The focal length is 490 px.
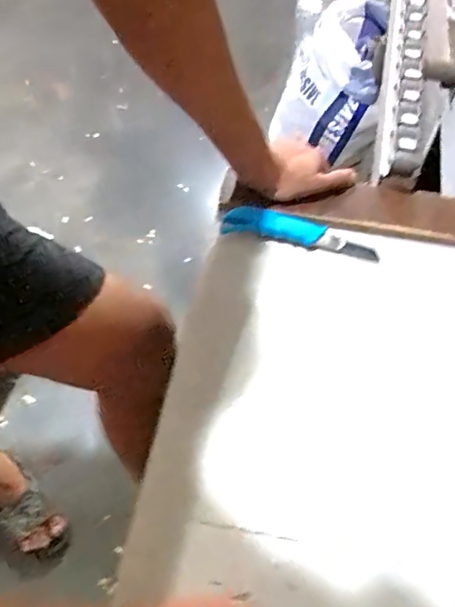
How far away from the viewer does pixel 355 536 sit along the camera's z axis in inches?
29.62

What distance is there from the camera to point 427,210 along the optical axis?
60.6 cm

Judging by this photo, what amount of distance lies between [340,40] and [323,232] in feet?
2.967

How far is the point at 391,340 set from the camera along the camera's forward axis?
78.0 cm

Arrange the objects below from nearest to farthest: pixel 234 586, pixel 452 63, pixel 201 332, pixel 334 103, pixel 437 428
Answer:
1. pixel 234 586
2. pixel 201 332
3. pixel 437 428
4. pixel 452 63
5. pixel 334 103

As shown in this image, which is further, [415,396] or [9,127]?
[9,127]

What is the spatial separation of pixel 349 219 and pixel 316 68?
35.68 inches

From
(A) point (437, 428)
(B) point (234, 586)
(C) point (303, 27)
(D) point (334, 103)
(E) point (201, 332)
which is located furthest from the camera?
(C) point (303, 27)

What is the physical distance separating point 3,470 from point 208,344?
2.945ft

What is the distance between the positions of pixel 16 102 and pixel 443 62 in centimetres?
156.3

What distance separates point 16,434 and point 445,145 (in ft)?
4.228

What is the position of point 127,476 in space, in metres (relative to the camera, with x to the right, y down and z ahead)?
(-0.258, 0.446, 1.352)

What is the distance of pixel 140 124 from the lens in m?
1.866

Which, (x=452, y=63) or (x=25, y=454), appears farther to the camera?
(x=25, y=454)

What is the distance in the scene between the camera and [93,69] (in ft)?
6.247

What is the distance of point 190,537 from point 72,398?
1.059m

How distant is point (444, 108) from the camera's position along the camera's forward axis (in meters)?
1.091

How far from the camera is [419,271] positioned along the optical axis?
0.665 m

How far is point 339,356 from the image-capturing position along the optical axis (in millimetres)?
817

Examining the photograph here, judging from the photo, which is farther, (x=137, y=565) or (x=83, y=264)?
(x=83, y=264)

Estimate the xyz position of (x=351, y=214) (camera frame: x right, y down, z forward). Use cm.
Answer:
(15.6, -11.3, 59.9)

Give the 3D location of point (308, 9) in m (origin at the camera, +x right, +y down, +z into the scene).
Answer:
(0.425, -1.552, 2.447)

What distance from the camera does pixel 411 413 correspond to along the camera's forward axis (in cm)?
78.0
